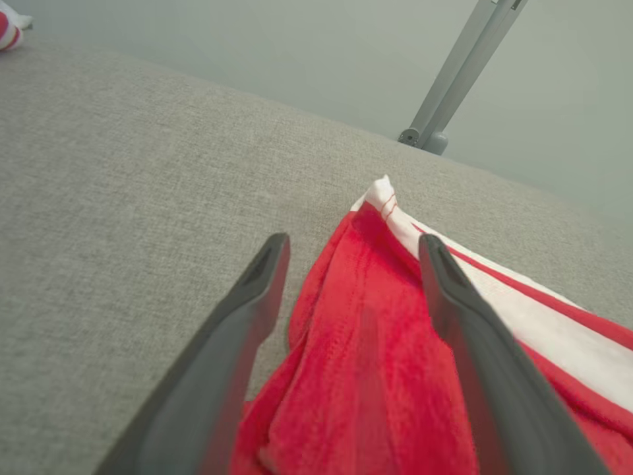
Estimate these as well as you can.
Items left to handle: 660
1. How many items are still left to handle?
There are 660 items left to handle.
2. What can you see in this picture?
Red and white fabric, gripper fingers, a grey surface, a metal bar
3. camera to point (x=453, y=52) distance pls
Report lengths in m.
0.486 m
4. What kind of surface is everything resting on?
It's a flat grey surface with a fine, speckled texture.
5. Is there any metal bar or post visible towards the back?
Yes, there is.
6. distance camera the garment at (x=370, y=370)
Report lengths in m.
0.127 m
